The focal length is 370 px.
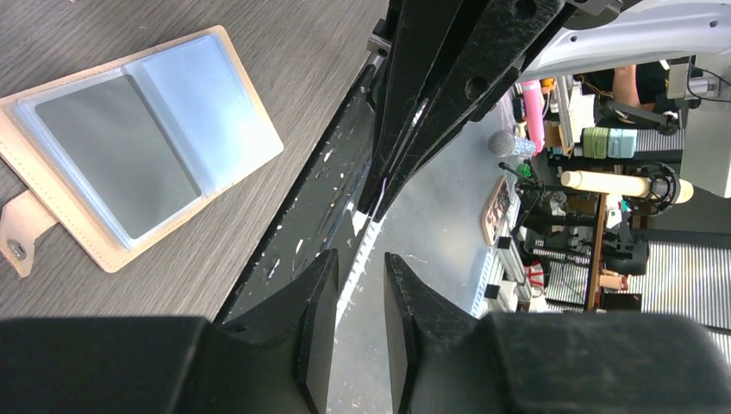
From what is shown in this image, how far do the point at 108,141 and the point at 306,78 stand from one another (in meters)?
0.182

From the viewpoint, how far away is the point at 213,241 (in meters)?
0.276

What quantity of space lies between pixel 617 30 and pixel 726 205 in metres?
4.005

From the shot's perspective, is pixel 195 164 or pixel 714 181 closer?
pixel 195 164

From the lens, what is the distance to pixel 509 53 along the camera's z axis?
0.137 meters

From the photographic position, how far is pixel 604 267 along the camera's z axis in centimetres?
269.8

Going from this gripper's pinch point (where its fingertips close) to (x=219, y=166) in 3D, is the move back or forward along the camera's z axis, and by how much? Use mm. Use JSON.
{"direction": "forward", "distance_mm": 117}

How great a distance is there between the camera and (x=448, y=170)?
23.11 inches

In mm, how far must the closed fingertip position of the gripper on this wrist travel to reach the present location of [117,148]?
165

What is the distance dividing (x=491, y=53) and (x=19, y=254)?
24.1 centimetres

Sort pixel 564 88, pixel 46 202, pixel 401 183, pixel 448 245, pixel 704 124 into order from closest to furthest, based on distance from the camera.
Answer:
pixel 401 183 → pixel 46 202 → pixel 448 245 → pixel 704 124 → pixel 564 88

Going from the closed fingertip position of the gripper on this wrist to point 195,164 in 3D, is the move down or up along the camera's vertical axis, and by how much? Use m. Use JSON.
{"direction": "up", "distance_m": 0.048}

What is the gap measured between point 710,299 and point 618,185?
3.567 m

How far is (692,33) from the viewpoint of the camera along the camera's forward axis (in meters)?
0.326

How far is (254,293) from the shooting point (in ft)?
1.006

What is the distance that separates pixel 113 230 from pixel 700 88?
1061 mm

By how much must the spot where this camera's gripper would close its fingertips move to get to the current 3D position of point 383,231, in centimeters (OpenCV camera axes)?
(2.4, 1.0, 29.8)

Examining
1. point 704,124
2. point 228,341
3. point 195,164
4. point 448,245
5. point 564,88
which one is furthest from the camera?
point 564,88

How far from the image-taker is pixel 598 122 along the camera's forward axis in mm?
1313

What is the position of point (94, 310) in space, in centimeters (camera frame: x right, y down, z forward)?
(-16.0, 6.0, 21.7)

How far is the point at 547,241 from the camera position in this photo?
3859 mm

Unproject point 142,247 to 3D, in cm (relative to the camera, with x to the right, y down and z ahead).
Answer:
(-13.9, 2.4, 23.1)

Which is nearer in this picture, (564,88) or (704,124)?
(704,124)

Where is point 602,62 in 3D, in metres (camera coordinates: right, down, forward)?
(0.237, -0.145, 0.367)

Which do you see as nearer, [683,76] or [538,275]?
[683,76]

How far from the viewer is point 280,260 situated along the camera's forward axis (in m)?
0.327

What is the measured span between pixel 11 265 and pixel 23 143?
62mm
